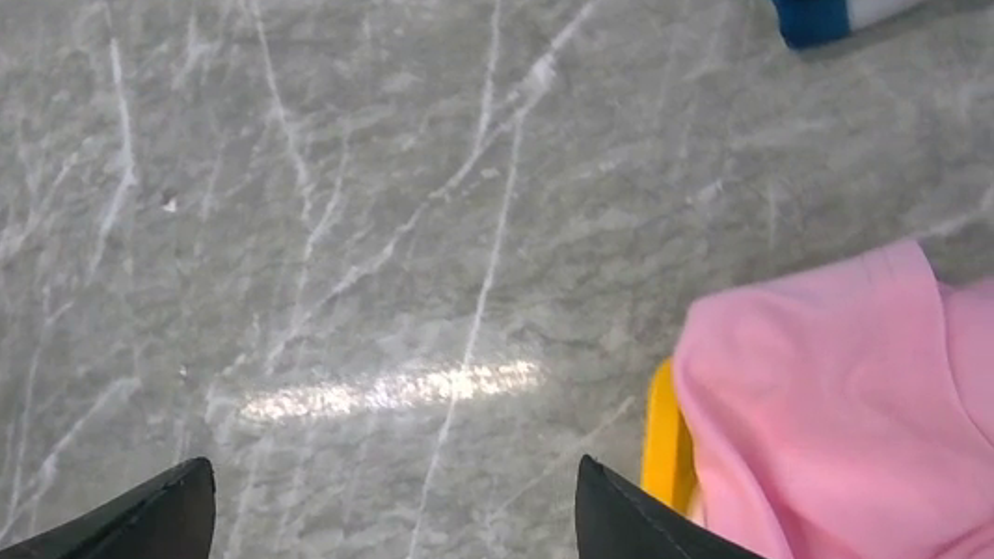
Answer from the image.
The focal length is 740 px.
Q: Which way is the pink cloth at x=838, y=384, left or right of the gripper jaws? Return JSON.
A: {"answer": "right"}
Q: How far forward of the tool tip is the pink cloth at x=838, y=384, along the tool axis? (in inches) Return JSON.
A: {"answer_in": 3.0}
